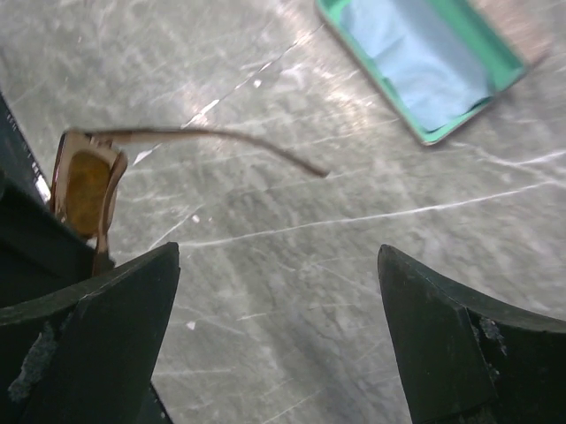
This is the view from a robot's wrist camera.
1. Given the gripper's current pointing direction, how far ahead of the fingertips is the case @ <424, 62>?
Around 0.195 m forward.
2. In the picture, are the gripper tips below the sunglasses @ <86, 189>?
Yes.
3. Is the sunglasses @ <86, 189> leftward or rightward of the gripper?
That's left.
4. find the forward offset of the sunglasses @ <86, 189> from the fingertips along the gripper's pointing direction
Roughly 0.063 m ahead of the tips.
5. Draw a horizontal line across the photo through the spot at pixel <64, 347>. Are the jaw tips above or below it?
In the photo, the jaw tips are above the spot at pixel <64, 347>.
